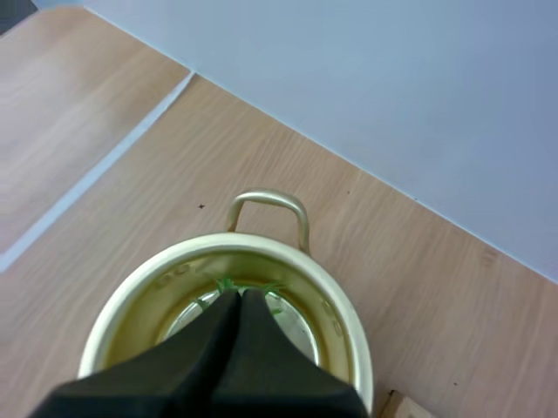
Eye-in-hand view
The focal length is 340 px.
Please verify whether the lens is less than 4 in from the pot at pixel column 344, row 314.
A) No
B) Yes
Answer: A
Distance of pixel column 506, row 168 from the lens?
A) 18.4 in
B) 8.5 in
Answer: B
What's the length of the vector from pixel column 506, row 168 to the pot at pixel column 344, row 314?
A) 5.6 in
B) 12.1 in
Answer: A
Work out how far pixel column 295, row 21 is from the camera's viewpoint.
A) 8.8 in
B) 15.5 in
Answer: A
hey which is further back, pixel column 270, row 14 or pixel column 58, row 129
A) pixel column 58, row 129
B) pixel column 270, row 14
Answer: A
